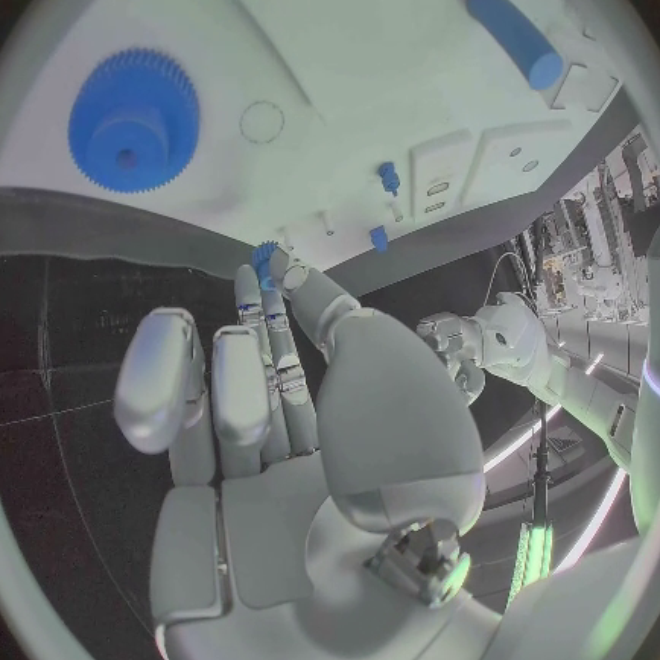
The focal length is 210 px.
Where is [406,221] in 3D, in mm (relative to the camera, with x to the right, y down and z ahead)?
(103, -117, 250)

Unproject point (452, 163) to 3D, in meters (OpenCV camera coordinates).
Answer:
(0.106, -0.116, 0.137)

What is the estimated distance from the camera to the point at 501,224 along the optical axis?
328mm

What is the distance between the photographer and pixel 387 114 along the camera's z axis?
0.095m

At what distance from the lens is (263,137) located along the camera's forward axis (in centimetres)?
9.2

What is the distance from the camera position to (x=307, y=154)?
4.51 inches

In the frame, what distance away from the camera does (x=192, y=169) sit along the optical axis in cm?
8.9

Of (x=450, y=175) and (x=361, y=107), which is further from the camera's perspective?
(x=450, y=175)

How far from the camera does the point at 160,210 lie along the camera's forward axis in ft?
0.338

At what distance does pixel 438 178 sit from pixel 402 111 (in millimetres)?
83

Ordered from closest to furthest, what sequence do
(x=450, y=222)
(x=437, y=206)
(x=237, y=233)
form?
(x=237, y=233) → (x=437, y=206) → (x=450, y=222)

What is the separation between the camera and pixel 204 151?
0.272ft

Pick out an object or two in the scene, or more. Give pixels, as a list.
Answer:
- gear (134, 117)

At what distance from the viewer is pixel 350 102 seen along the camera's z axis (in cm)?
7.6

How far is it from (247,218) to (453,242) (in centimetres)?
42.4

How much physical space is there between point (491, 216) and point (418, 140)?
0.926 feet

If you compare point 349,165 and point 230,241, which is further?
point 230,241

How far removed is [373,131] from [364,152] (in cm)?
1.8
